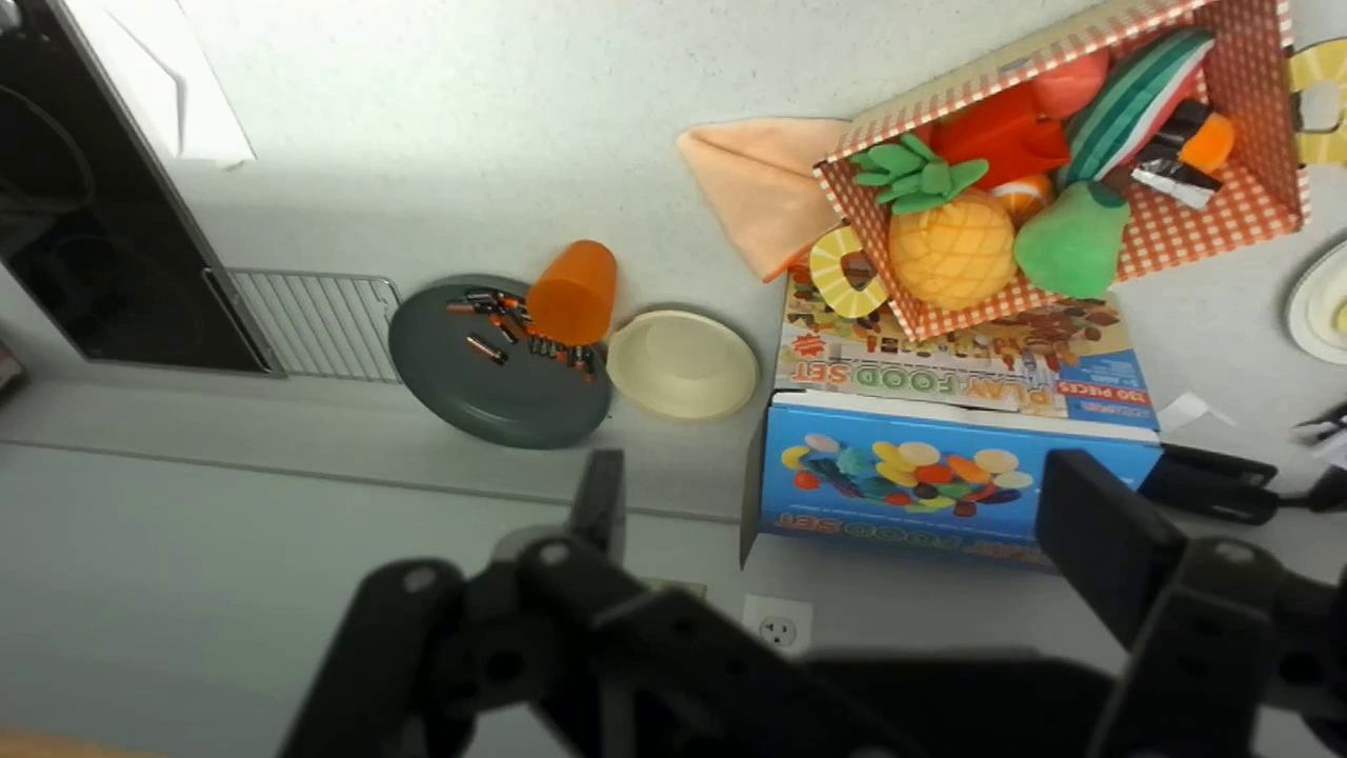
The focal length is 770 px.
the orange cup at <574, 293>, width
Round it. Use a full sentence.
Edge to edge, the orange cup at <574, 293> spans 10 centimetres.
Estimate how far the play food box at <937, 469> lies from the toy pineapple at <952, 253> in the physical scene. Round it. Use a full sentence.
The segment joining the toy pineapple at <952, 253> and the play food box at <937, 469> has a length of 17 centimetres.
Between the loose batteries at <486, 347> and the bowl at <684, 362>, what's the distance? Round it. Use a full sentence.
The loose batteries at <486, 347> and the bowl at <684, 362> sit about 22 centimetres from each other.
